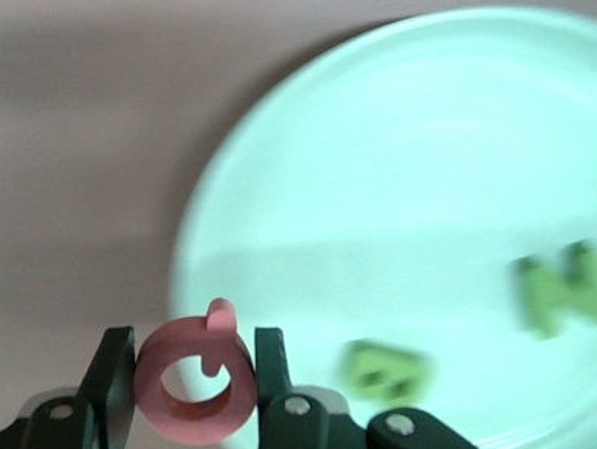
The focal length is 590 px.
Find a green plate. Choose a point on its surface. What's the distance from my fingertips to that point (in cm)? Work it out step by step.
Where the fingertips would meet: pixel (192, 359), depth: about 16.4 cm
Green plate: pixel (453, 144), depth: about 20.8 cm
Ahead = object depth - fingertip depth = 20.8 - 16.4 = 4.4 cm
Right of the fingertips: about 8.9 cm
Down from the fingertips: about -5.9 cm
Distance = sqrt(ahead^2 + right^2 + down^2) = sqrt(4.4^2 + 8.9^2 + (-5.9)^2) = 11.5 cm
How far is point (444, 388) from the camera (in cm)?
22.9
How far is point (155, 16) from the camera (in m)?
0.21
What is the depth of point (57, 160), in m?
0.22
